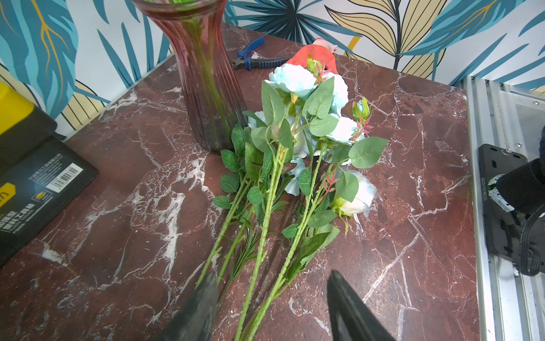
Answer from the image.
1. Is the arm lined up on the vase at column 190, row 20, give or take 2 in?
no
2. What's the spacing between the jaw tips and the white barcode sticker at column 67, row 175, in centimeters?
36.2 cm
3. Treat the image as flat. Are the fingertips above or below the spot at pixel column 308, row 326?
above
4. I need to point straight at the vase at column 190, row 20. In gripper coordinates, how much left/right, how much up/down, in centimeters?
7.8 cm left / 12.5 cm up
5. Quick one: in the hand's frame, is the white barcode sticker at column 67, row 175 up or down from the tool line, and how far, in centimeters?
4.7 cm down
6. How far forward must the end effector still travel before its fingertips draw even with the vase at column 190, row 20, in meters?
0.161 m
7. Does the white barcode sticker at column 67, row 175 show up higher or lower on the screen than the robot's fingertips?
higher
